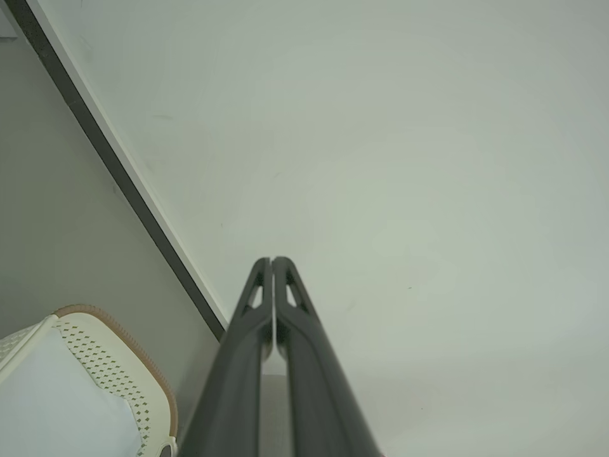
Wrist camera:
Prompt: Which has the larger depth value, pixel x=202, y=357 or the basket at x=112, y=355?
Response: pixel x=202, y=357

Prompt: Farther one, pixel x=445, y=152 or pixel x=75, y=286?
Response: pixel x=445, y=152

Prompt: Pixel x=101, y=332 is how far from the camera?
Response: 42.0 centimeters

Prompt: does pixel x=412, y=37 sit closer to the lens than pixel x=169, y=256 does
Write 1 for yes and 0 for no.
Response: 1

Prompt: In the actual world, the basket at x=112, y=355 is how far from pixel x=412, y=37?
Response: 75.4 centimeters

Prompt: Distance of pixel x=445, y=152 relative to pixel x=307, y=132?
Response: 29.1 centimeters

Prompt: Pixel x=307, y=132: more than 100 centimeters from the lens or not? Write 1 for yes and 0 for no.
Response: 0

